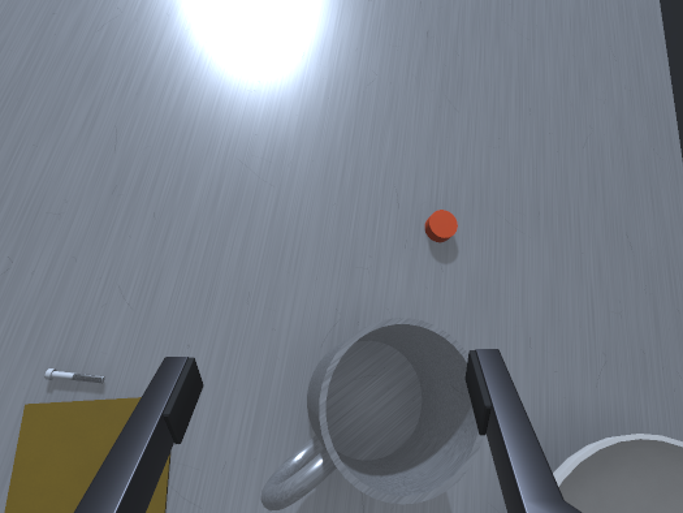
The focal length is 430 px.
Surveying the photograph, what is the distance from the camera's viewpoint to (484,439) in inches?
11.23

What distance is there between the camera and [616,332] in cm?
31.9

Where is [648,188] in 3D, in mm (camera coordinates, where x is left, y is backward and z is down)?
(-276, -362, -61)

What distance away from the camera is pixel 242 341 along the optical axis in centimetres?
28.3

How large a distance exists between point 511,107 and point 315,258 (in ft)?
0.74

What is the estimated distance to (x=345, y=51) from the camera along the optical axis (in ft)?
1.17

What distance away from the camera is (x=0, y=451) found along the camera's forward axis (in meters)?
0.25

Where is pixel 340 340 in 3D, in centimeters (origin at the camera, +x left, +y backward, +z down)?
(0.0, -29.1, 5.6)

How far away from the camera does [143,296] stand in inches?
11.15

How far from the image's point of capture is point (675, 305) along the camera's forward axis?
1.091 ft

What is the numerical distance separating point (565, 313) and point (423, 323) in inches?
6.84

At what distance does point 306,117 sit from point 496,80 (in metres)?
0.18

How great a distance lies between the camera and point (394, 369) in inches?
11.27

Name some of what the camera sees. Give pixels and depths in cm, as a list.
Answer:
- bolt [72,376]: 26.1 cm
- tile [66,470]: 25.1 cm
- cap [441,225]: 31.1 cm
- mug [385,417]: 27.7 cm
